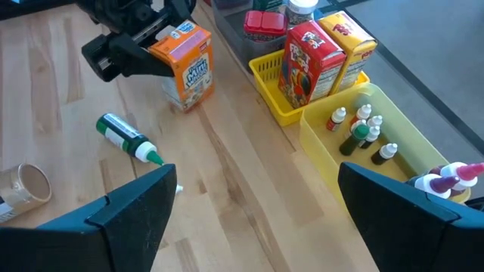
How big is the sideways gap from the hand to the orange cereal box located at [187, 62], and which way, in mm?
left by 77 millimeters
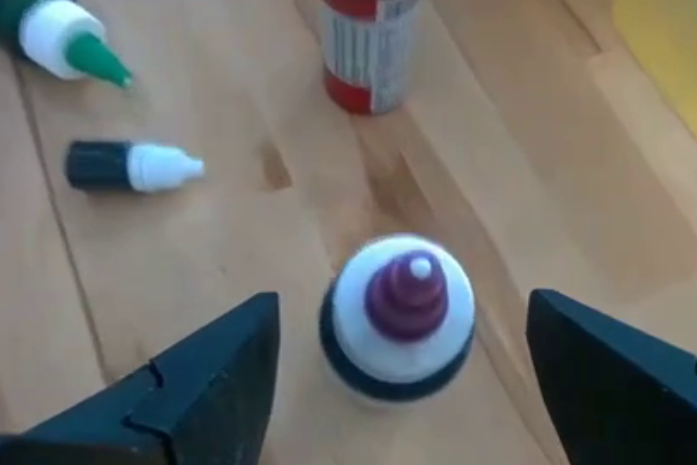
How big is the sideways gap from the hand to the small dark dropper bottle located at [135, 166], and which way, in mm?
left by 92 millimeters
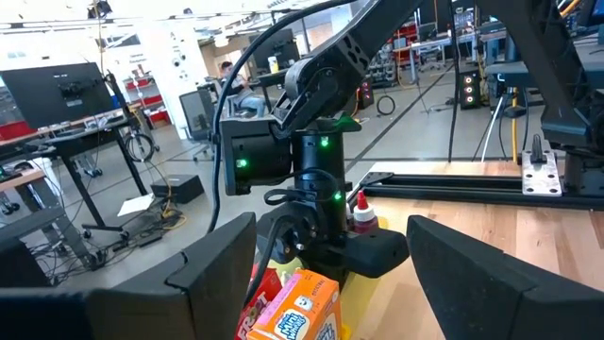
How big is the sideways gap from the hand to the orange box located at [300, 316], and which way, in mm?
left by 14 millimeters
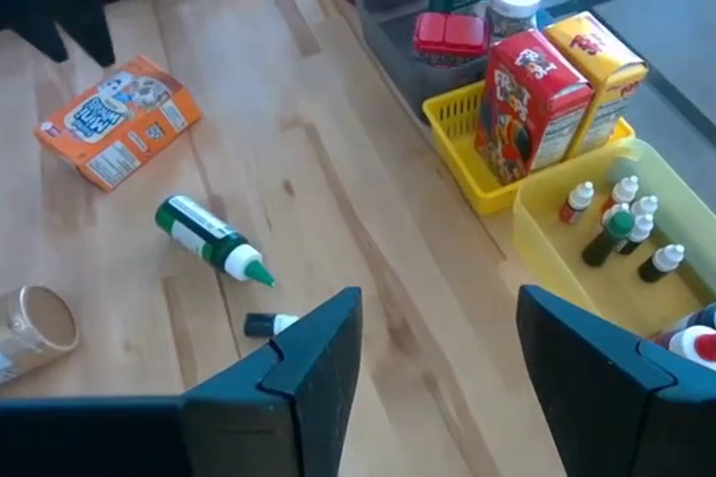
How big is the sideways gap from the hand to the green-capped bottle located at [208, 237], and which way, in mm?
left by 170 millimeters
